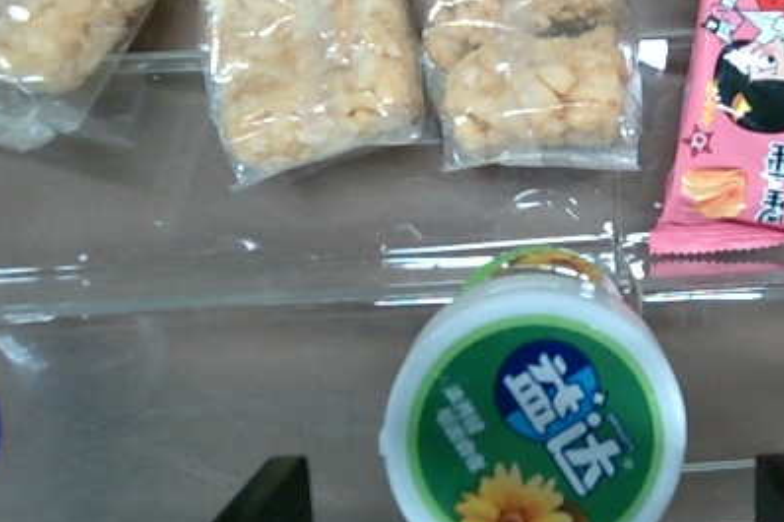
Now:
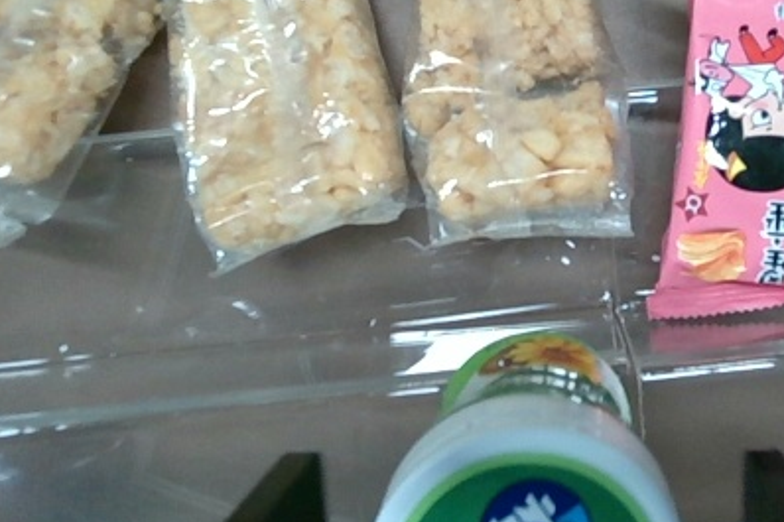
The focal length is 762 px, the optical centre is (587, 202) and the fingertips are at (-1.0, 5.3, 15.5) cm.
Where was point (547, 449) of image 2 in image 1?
[561, 314]
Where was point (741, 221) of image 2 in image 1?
[744, 161]
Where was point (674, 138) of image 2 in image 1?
[682, 85]
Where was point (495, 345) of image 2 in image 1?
[504, 257]
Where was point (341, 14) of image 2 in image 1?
out of view
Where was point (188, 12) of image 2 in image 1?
out of view
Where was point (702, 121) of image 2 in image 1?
[711, 62]
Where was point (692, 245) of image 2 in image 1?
[695, 181]
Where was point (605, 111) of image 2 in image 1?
[618, 51]
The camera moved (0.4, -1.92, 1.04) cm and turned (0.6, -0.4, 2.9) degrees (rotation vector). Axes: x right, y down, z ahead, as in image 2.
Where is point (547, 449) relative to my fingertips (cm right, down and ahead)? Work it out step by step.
In image 1: (561, 314)
Lens distortion: small
With the camera's turn undone = (561, 314) rotated by (-0.6, 0.4, -2.9) degrees = (572, 323)
Parallax in y = 323 - 449 = -126 px
Pixels from centre = 323 - 202 = 121 px
Depth = (focal length * move down - pixels from centre * move ahead) / parallax = (762 * (-1.92) - 121 * 1.04) / (-126) = (-1463.04 - 125.84) / (-126) = -1588.88 / (-126) = 12.6 cm
Right of the camera = (x - centre x) * depth / focal length = (547 - 587) * 12.6 / 762 = -0.7 cm
Down from the camera = (y - centre y) * depth / focal length = (449 - 202) * 12.6 / 762 = 4.1 cm
From the fingertips = (right, down, depth) - fingertips = (-0.7, 4.1, 12.6) - (-1.0, 5.3, 15.5) = (0.3, -1.2, -2.9) cm
Is that point where the fingertips would close? maybe
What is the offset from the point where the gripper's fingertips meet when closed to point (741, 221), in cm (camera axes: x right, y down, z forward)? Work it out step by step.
In image 1: (744, 161)
Lens distortion: small
With the camera's turn undone = (744, 161) rotated by (-0.6, 0.4, -2.9) degrees = (747, 161)
Parallax in y = 161 - 221 = -60 px
Pixels from centre = 161 - 202 = -41 px
Depth = (focal length * move down - pixels from centre * move ahead) / parallax = (762 * (-1.92) - (-41) * 1.04) / (-60) = (-1463.04 - (-42.64)) / (-60) = -1420.4 / (-60) = 23.7 cm
Right of the camera = (x - centre x) * depth / focal length = (741 - 587) * 23.7 / 762 = 4.8 cm
Down from the camera = (y - centre y) * depth / focal length = (221 - 202) * 23.7 / 762 = 0.6 cm
From the fingertips = (right, down, depth) - fingertips = (4.8, 0.6, 23.7) - (-1.0, 5.3, 15.5) = (5.8, -4.7, 8.2) cm
Is that point where the fingertips would close? no
